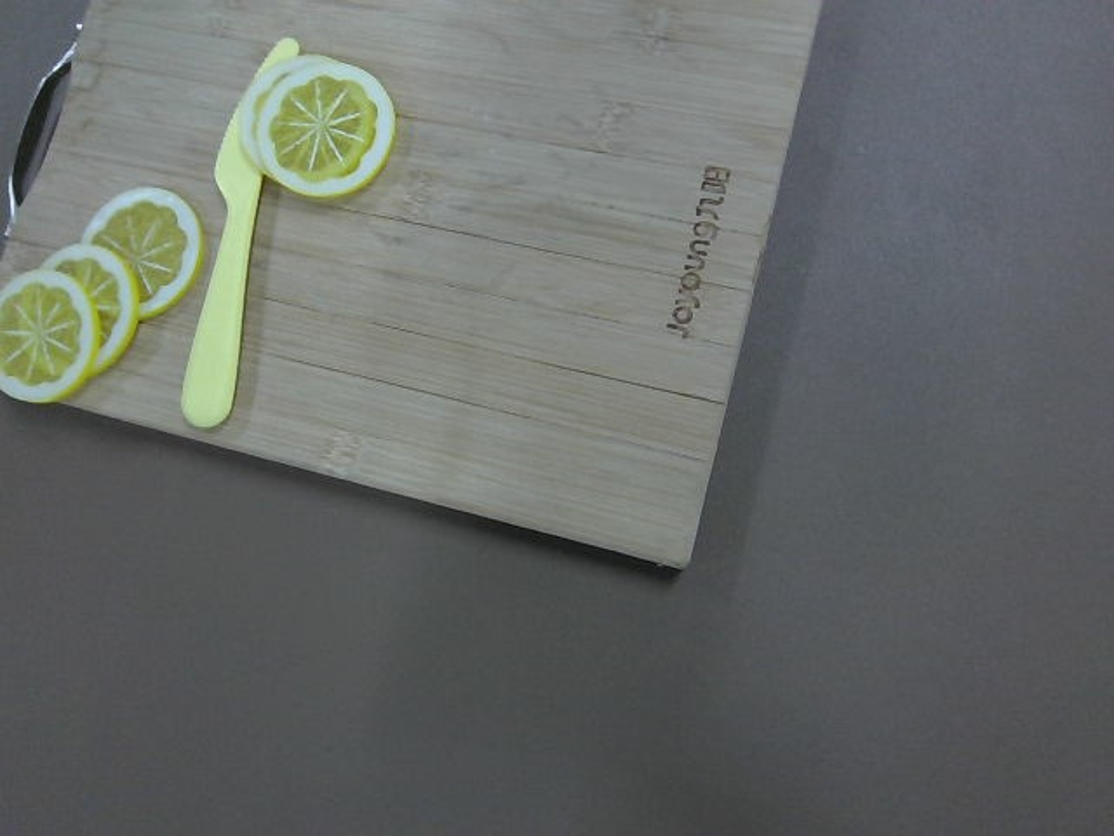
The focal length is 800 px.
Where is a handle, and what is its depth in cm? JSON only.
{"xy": [214, 356], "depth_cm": 33.3}
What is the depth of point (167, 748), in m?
0.333
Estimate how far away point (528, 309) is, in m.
0.321
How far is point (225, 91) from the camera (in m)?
0.358
